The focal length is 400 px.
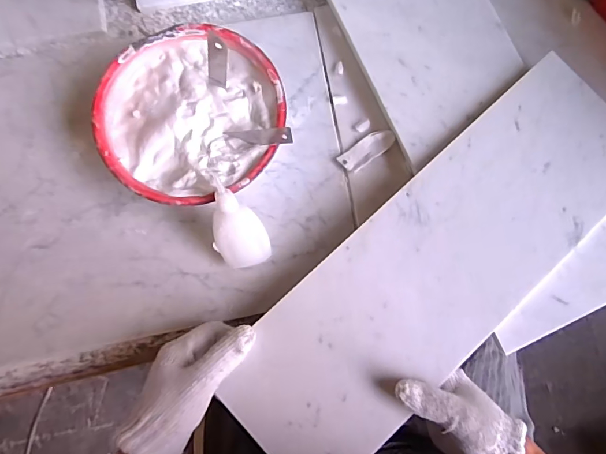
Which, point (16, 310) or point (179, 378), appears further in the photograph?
point (16, 310)

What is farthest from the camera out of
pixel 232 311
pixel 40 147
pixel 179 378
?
pixel 40 147

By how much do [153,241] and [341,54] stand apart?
0.890 feet

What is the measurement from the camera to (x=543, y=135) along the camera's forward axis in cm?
36.0

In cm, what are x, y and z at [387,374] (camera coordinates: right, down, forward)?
(7.8, 13.0, 35.7)

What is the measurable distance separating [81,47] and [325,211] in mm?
310

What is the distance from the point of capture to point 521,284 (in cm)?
35.2

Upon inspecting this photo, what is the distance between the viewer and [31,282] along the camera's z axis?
0.436m

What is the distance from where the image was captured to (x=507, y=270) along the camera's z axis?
1.159ft

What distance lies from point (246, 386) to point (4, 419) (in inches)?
49.54

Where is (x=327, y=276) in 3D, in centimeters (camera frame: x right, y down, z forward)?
(2.6, 4.5, 36.9)

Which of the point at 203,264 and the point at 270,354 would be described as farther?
the point at 203,264

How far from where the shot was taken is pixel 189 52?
1.304 feet

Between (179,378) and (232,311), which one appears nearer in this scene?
(179,378)

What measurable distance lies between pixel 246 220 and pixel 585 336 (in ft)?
3.740

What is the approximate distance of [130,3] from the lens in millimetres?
457

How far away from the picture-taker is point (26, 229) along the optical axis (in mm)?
436

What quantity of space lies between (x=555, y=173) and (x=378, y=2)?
25.2 centimetres

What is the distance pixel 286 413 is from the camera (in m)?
0.363

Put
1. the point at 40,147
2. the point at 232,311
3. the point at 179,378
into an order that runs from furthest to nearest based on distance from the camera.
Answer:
the point at 40,147 > the point at 232,311 > the point at 179,378

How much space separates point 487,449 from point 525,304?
0.128 m

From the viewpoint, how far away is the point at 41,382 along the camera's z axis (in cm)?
43.6

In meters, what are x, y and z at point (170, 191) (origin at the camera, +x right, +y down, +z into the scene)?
(-0.113, -0.032, 0.377)
